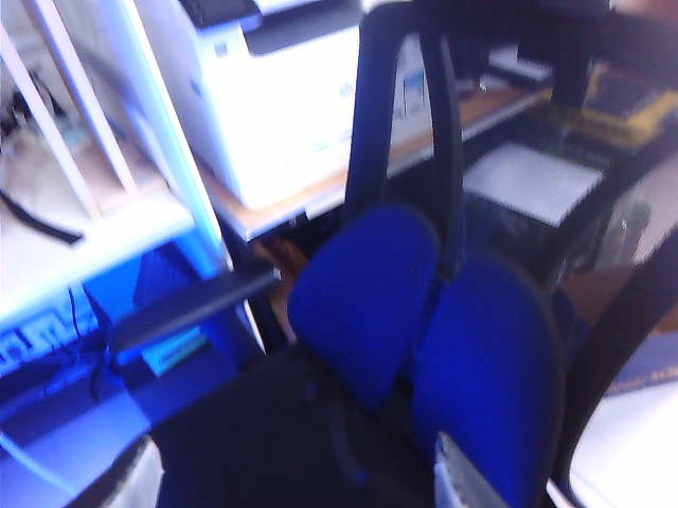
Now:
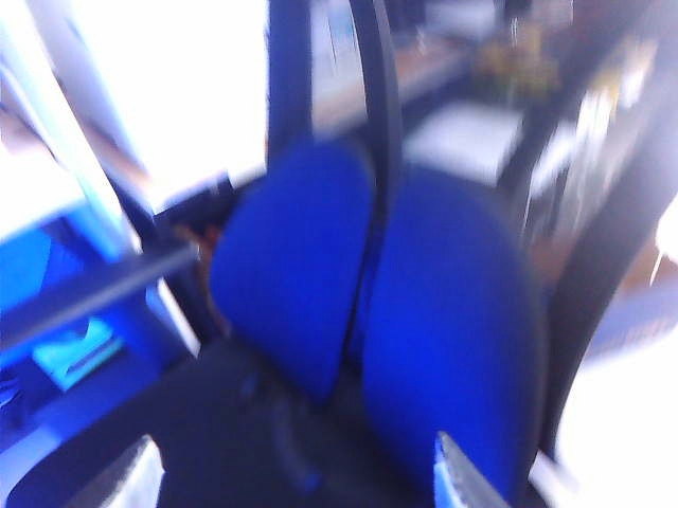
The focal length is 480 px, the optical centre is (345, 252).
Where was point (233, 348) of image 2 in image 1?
[299, 355]
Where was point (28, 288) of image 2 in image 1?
[127, 284]
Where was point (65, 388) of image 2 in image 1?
[157, 373]
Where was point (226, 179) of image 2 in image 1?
[303, 213]
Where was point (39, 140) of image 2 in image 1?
[158, 172]
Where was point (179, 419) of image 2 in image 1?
[254, 412]
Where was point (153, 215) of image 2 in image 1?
[246, 241]
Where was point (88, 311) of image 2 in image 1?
[193, 320]
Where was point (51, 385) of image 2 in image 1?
[146, 369]
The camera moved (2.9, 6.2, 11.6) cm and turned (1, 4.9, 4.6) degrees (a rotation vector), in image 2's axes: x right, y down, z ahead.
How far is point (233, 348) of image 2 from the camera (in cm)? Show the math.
In image 1: (299, 355)
Lens distortion: small
With the camera's turn undone = (299, 355) rotated by (-1, -4.9, -4.6) degrees = (266, 370)
Shift in x = 266 - 233 = 33 px
Pixels from centre = 266 - 345 = -79 px
Depth = (focal length * move right - pixels from centre * move ahead) / shift = (480 * 2.9 - (-79) * 11.6) / 33 = (1392 - (-916.4)) / 33 = 2308.4 / 33 = 70.0 cm
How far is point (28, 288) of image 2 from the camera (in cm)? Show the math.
In image 1: (127, 284)
Lens distortion: small
With the camera's turn undone = (127, 284) rotated by (-1, -4.9, -4.6) degrees = (79, 314)
Shift in x = 79 - 28 = 51 px
Pixels from centre = 79 - 345 = -266 px
Depth = (focal length * move right - pixels from centre * move ahead) / shift = (480 * 2.9 - (-266) * 11.6) / 51 = (1392 - (-3085.6)) / 51 = 4477.6 / 51 = 87.8 cm
